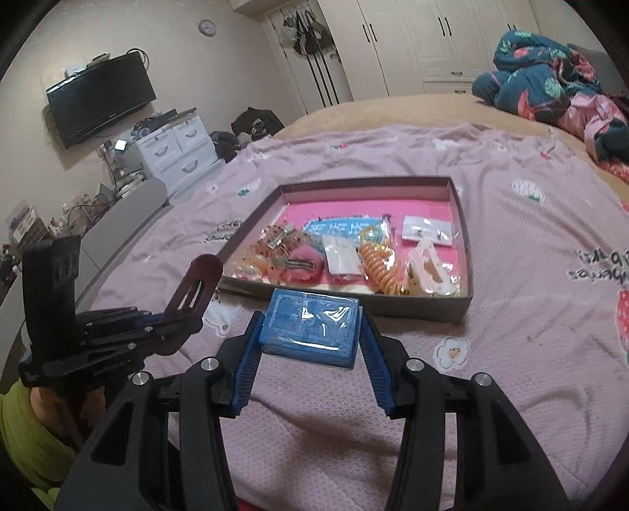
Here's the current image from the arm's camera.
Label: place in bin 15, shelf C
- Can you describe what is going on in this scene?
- A black gripper is holding a small blue packet above a bed with a pale pinkish cover. Behind the packet is an open shallow box with a pink lining and an assortment of small items, and another black gripper reaches in from the left. The room also has a wall-mounted screen, white drawers and white cupboards.
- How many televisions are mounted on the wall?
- One television
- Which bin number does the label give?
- Bin 15
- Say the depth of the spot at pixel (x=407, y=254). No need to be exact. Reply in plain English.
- I'd estimate 27 centimetres.
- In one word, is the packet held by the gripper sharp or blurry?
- Sharp
